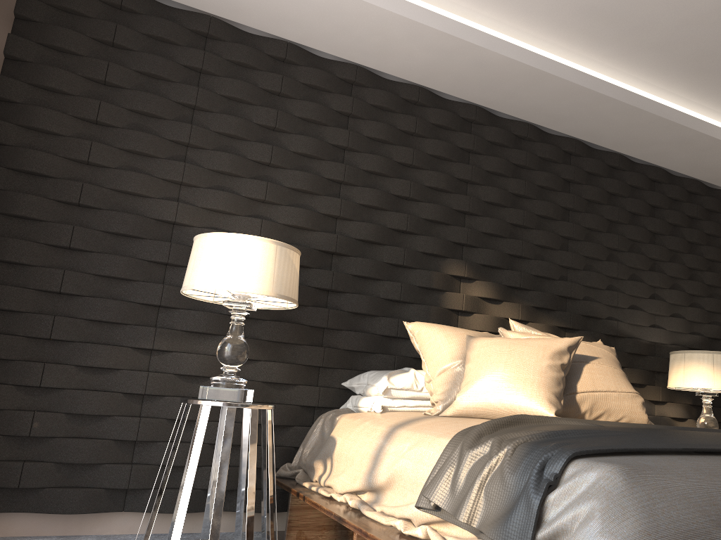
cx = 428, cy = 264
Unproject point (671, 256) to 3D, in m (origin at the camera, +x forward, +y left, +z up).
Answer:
(4.52, -1.77, 0.06)

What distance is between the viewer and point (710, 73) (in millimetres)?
3643

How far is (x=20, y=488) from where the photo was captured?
2509mm

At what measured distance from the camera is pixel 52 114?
274 cm

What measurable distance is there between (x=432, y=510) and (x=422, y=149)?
92.3 inches

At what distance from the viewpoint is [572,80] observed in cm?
352

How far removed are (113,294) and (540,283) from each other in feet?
7.91

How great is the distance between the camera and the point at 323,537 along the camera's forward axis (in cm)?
267

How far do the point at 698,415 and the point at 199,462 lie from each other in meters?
3.37

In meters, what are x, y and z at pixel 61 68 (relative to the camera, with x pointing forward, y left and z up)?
(2.82, 1.67, 0.89)

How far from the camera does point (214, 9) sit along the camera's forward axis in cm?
311

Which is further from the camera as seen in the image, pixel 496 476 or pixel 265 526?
pixel 265 526

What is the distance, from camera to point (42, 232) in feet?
8.75

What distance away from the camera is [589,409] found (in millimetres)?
2571

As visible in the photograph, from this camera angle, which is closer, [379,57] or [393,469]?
[393,469]

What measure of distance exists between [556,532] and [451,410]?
1.13 m

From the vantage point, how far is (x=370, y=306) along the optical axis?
10.9 feet

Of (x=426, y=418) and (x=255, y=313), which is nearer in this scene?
(x=426, y=418)

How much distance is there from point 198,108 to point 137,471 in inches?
67.8

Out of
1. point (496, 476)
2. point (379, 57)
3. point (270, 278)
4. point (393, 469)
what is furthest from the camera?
point (379, 57)

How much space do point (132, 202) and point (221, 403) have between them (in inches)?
46.0

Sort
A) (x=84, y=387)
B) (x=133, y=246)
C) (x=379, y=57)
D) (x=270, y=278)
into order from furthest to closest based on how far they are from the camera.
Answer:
(x=379, y=57)
(x=133, y=246)
(x=84, y=387)
(x=270, y=278)

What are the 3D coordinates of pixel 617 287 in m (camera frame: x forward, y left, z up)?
(4.23, -1.29, -0.16)
